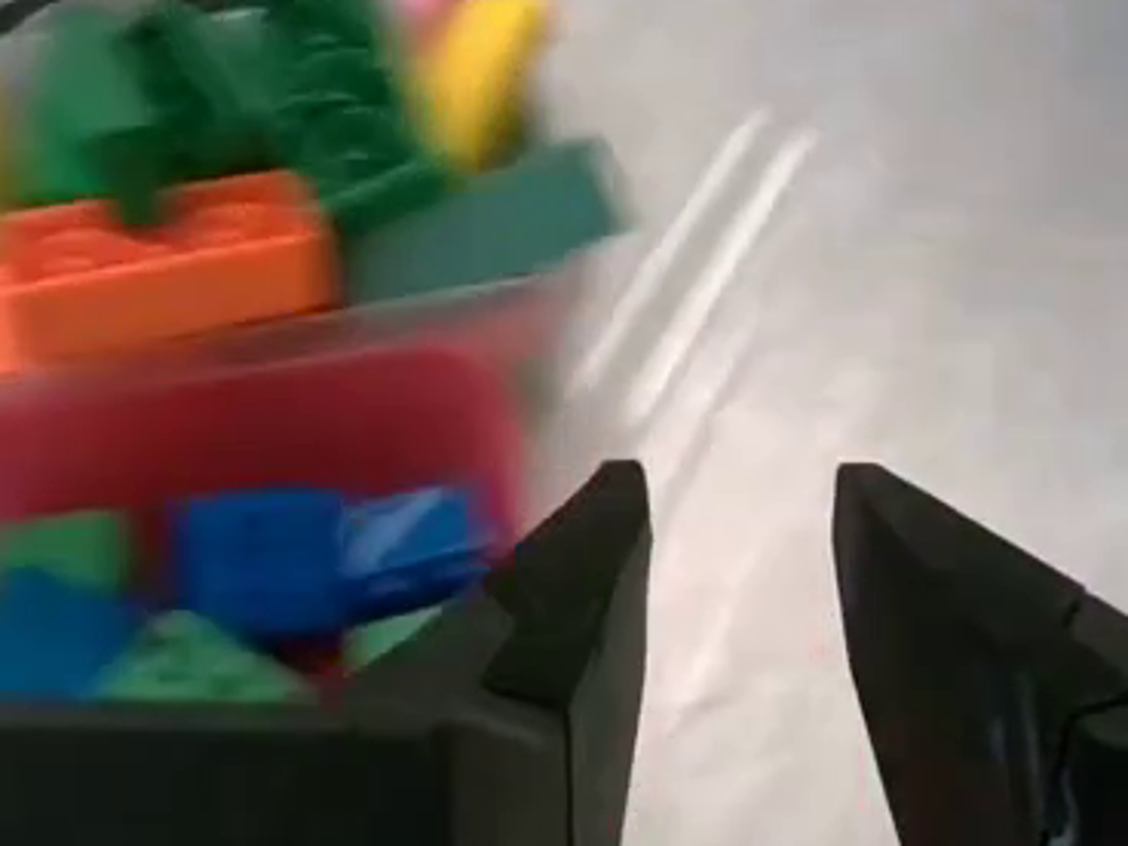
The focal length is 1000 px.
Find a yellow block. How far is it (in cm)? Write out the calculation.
Pixel: (479, 59)
Endpoints: (424, 56), (526, 88)
Span in the image = sqrt((526 - 424)^2 + (88 - 56)^2) = 107 px
Physical span: about 3.0 cm
Distance = focal length * physical span / span in the image = 1000 * 3.0 / 107 = 28.0 cm
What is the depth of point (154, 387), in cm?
22.2
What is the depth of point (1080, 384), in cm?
32.6
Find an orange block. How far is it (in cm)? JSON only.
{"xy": [111, 289], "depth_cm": 21.2}
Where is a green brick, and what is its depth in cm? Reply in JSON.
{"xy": [72, 547], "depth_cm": 23.2}
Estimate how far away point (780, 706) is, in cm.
25.7
